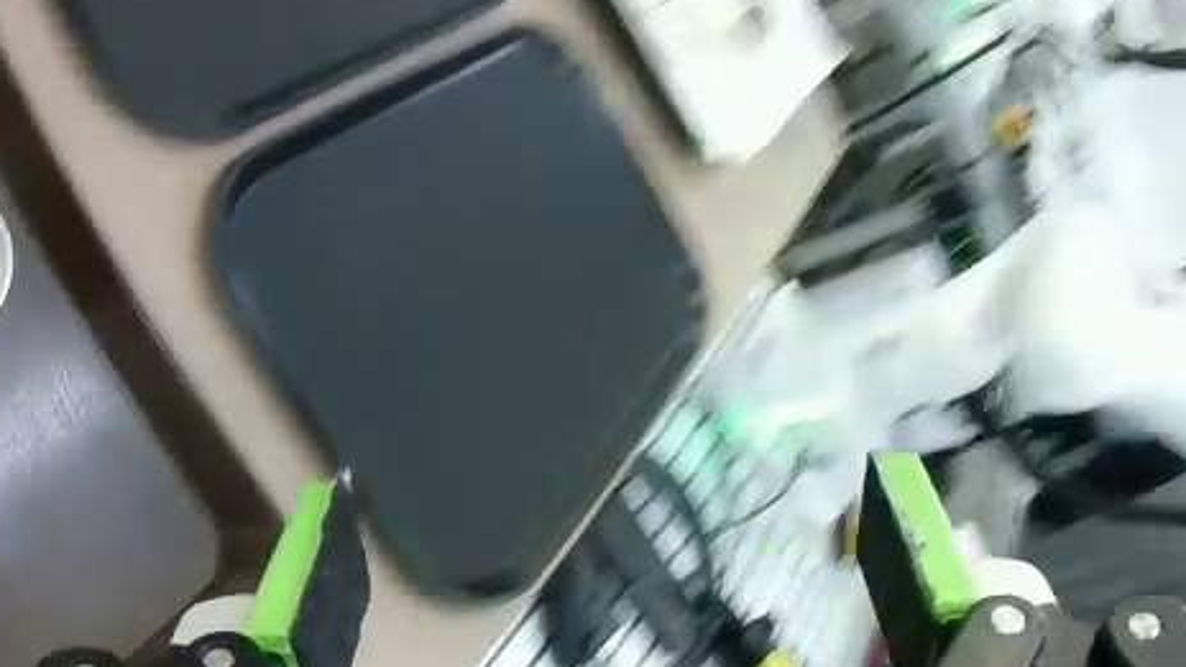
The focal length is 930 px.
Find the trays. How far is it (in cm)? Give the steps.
Location: (453, 302)
Endpoints: (356, 108), (592, 502)
Apparent span = √((592 − 356)² + (502 − 108)²) = 459 px
Physical span ≈ 26.7 cm
Depth = focal length × physical span / apparent span = 930 × 26.7 / 459 = 54.1 cm
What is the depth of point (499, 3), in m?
0.634
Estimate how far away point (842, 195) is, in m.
2.910
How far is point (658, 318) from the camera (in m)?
0.637
